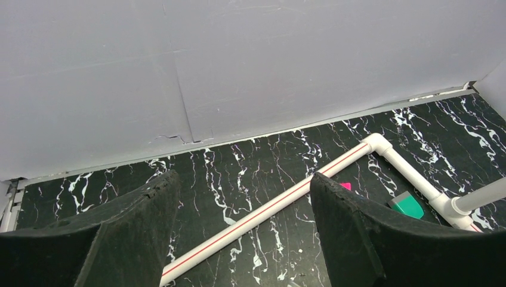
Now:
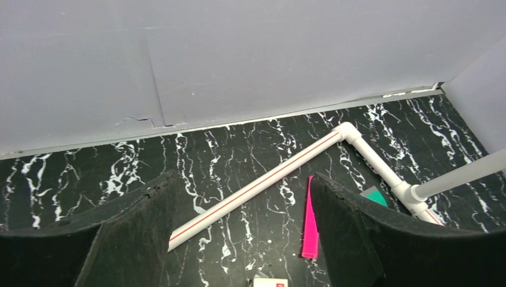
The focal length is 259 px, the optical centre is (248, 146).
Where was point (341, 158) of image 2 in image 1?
[369, 165]
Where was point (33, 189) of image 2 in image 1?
[78, 205]
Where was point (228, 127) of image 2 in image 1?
[253, 139]
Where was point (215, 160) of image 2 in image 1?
[242, 172]
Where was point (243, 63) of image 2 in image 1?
[264, 76]
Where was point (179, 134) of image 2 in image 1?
[207, 149]
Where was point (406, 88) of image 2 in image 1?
[433, 91]
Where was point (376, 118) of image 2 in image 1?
[404, 122]
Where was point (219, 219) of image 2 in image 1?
[249, 230]
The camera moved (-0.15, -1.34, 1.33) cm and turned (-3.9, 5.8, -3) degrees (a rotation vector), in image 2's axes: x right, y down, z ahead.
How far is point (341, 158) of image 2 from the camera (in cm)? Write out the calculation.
Same point in image 1: (369, 165)
Lens distortion: small
With the camera's turn undone = (369, 165) rotated by (3.9, -5.8, 3) degrees = (337, 152)
Shift in y = 152 − 158 = -6 px, too small to triangulate
Depth by eye ≈ 56.7 cm
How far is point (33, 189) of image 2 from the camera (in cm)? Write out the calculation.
Same point in image 1: (78, 205)
Lens distortion: small
With the camera's turn undone = (78, 205) rotated by (3.9, -5.8, 3) degrees = (38, 180)
Shift in y = 180 − 189 = -9 px, too small to triangulate
Depth by eye ≈ 45.7 cm
